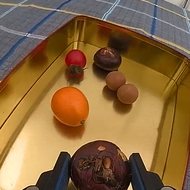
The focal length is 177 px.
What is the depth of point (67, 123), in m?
0.168
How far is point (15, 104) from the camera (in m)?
0.181
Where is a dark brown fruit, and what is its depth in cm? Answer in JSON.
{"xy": [107, 58], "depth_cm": 22.1}
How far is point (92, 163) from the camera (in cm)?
10.2
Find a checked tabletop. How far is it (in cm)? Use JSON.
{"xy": [29, 13], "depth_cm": 30.5}
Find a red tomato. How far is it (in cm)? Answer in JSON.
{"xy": [75, 58], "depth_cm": 20.9}
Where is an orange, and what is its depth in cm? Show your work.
Position in the image: (70, 106)
Edges: (69, 86), (69, 126)
Size in the image = 126 − 86 = 40 px
Physical size ≈ 3.9 cm
Distance from the camera = focal length × physical size / size in the image = 177 × 3.9 / 40 = 17.3 cm
